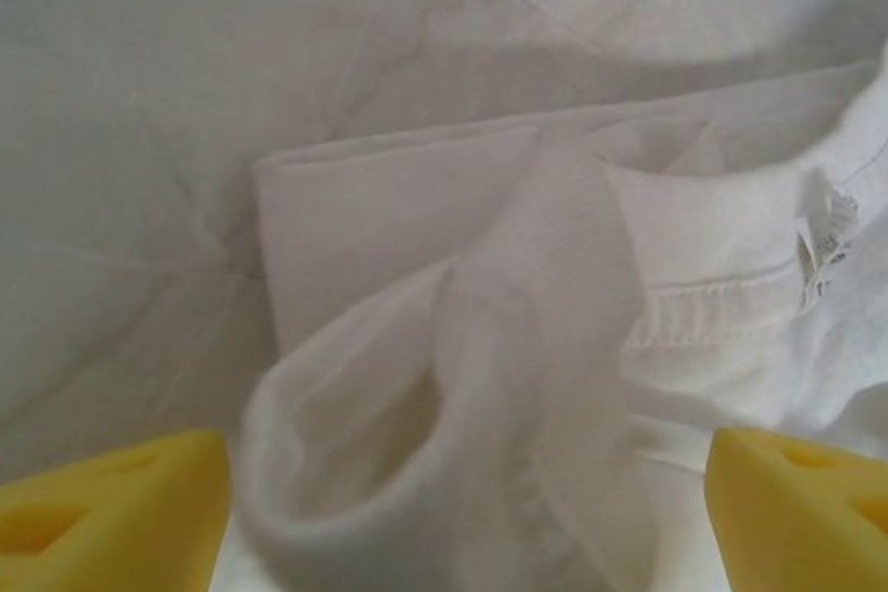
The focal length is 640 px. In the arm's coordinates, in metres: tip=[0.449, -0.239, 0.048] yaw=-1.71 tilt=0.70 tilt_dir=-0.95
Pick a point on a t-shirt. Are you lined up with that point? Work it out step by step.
T-shirt: at (488, 366)
Going straight down, the gripper lands at: (467, 463)
Error right in the picture ≈ -0.001 m
Error up in the picture ≈ 0.016 m
Picture right, in the arm's axes = (cos(yaw), sin(yaw)) = (cos(-1.71), sin(-1.71)) = (-0.139, -0.990)
Picture up, in the arm's axes = (-sin(yaw), cos(yaw)) = (0.990, -0.139)
Move = error right · picture right + error up · picture up = -0.001 · (-0.139, -0.990) + 0.016 · (0.990, -0.139) = (0.016, -0.001) m
Target = tip + move = (0.449, -0.239) + (0.016, -0.001) = (0.465, -0.240) m
Length of the move = √(0.016² + (-0.001)²) = 0.016 m
Lined up (within 0.02 m)? 0.016 < 0.02, so yes
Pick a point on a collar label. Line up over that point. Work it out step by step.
Collar label: at (830, 236)
Going straight down, the gripper lands at: (467, 463)
Error right in the picture ≈ 0.088 m
Error up in the picture ≈ 0.032 m
Picture right, in the arm's axes = (cos(yaw), sin(yaw)) = (cos(-1.71), sin(-1.71)) = (-0.139, -0.990)
Picture up, in the arm's axes = (-sin(yaw), cos(yaw)) = (0.990, -0.139)
Move = error right · picture right + error up · picture up = 0.088 · (-0.139, -0.990) + 0.032 · (0.990, -0.139) = (0.019, -0.092) m
Target = tip + move = (0.449, -0.239) + (0.019, -0.092) = (0.468, -0.331) m
Length of the move = √(0.019² + (-0.092)²) = 0.094 m
Lined up before the move (within 0.02 m)? 0.094 ≥ 0.02, so no
